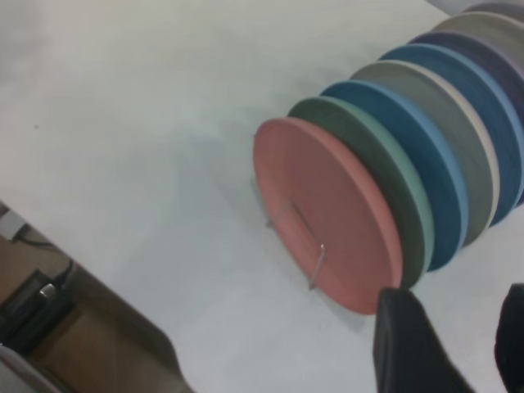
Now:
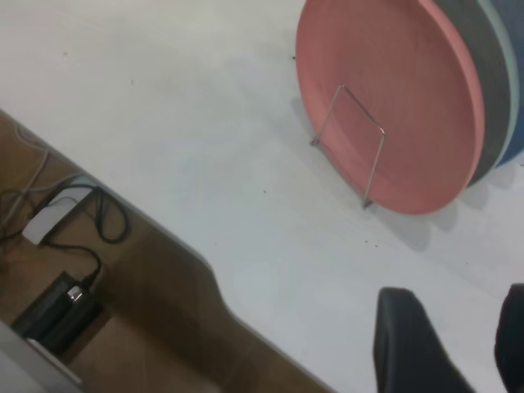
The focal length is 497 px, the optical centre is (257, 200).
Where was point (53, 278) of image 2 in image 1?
[26, 274]
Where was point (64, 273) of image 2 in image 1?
[36, 270]
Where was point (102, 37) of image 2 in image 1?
[75, 106]
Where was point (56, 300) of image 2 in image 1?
[30, 297]
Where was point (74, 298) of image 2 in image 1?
[47, 296]
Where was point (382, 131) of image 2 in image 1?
[326, 236]
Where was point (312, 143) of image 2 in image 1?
[266, 225]
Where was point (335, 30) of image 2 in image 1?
[287, 150]
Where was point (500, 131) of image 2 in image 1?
[418, 264]
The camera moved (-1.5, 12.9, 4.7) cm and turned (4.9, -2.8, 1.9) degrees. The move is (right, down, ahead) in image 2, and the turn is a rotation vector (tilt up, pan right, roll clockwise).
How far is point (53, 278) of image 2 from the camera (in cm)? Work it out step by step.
Same point in image 1: (26, 274)
Lens distortion: small
Without the rotation = (26, 274) rotated by (-4.9, 2.8, -1.9) degrees = (55, 323)
Parallax in y = 323 − 278 = 45 px
Pixels from centre = 323 − 200 = 123 px
Depth = (focal length × move down − pixels from centre × move ahead) ÷ parallax = (497 × 12.9 − 123 × 4.7) ÷ 45 = (6411.3 − 578.1) ÷ 45 = 5833.2 ÷ 45 = 129.6 cm
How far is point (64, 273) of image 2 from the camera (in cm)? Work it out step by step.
Same point in image 1: (36, 270)
Lens distortion: small
Without the rotation = (36, 270) rotated by (-4.9, 2.8, -1.9) degrees = (64, 319)
Parallax in y = 319 − 273 = 46 px
Pixels from centre = 319 − 200 = 119 px
Depth = (focal length × move down − pixels from centre × move ahead) ÷ parallax = (497 × 12.9 − 119 × 4.7) ÷ 46 = (6411.3 − 559.3) ÷ 46 = 5852 ÷ 46 = 127.2 cm
